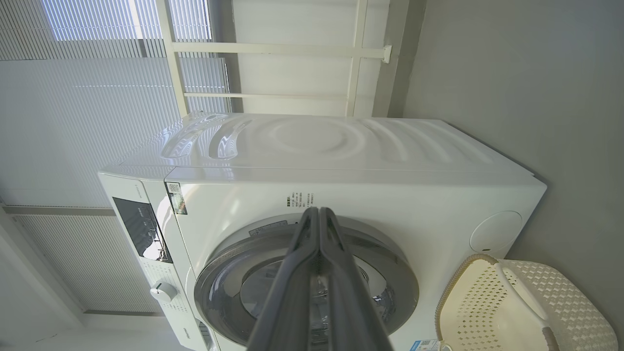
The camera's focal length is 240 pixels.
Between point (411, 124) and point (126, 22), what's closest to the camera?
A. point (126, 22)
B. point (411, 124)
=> B.
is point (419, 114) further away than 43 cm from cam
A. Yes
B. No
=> A.
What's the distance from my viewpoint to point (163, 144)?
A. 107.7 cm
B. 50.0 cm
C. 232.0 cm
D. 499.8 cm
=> B.
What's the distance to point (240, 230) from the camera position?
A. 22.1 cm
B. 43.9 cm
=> B.
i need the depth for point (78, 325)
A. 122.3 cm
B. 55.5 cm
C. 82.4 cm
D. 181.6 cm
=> D.
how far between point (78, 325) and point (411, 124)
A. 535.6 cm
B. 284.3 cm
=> B.
